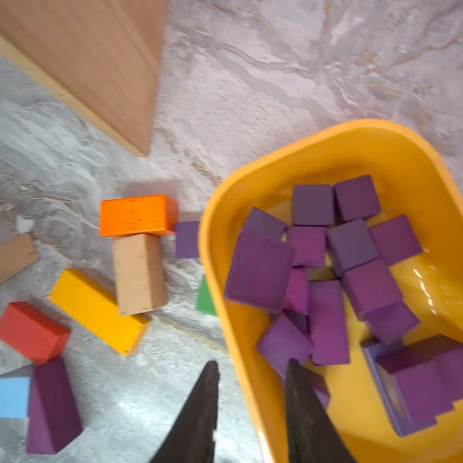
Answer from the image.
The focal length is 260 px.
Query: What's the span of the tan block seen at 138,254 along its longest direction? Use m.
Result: 0.059 metres
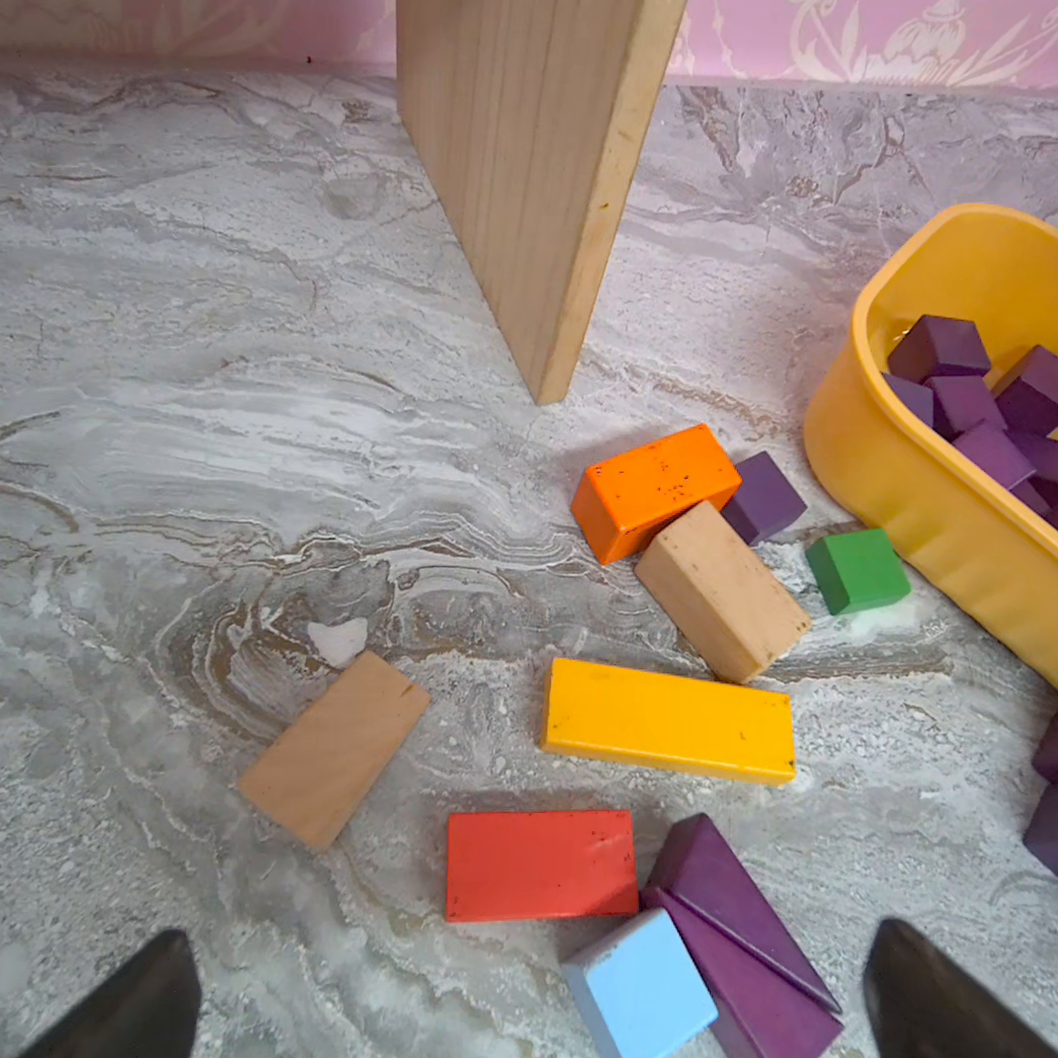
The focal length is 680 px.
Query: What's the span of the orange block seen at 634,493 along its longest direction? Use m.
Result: 0.065 metres
